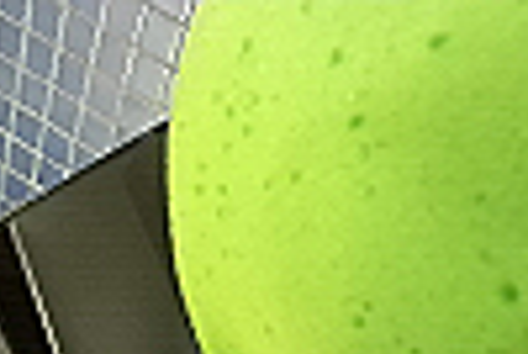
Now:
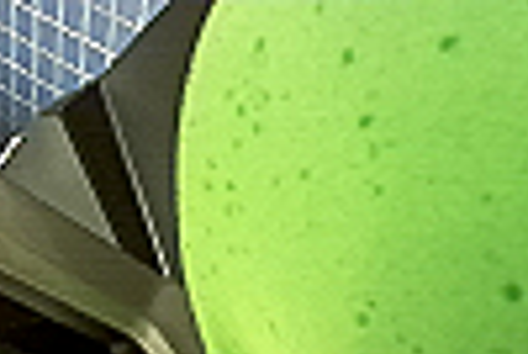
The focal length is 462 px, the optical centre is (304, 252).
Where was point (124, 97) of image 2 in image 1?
[35, 243]
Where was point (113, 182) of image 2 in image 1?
[23, 324]
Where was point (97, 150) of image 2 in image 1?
[7, 294]
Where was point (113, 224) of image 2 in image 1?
out of view
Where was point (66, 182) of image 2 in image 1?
out of view
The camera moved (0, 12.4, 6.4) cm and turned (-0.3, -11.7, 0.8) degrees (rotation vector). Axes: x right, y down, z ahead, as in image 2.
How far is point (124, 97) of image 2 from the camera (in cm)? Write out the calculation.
In image 1: (35, 243)
Lens distortion: small
Without the rotation = (35, 243) rotated by (0.3, 11.7, -0.8) degrees = (149, 244)
Parallax in y = 244 - 97 = 147 px
Pixels from centre = 244 - 252 = -8 px
Depth = (focal length * move down - pixels from centre * move ahead) / parallax = (462 * 12.4 - (-8) * 6.4) / 147 = (5728.8 - (-51.2)) / 147 = 5780 / 147 = 39.3 cm
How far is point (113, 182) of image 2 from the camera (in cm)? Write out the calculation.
In image 1: (23, 324)
Lens distortion: small
Without the rotation = (23, 324) rotated by (0.3, 11.7, -0.8) degrees = (140, 318)
Parallax in y = 318 - 182 = 136 px
Pixels from centre = 318 - 252 = 66 px
Depth = (focal length * move down - pixels from centre * move ahead) / parallax = (462 * 12.4 - 66 * 6.4) / 136 = (5728.8 - 422.4) / 136 = 5306.4 / 136 = 39.0 cm
